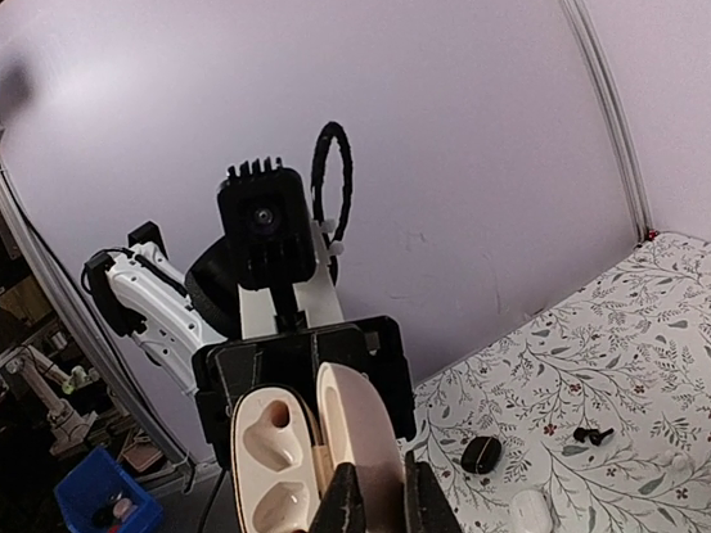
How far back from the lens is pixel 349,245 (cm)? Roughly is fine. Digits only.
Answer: 70
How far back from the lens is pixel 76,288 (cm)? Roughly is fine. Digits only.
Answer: 64
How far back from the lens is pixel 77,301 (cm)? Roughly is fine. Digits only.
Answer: 64
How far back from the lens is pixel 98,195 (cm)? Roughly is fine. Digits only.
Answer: 61
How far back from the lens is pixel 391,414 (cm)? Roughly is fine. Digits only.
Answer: 20
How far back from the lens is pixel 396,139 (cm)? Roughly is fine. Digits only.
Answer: 67
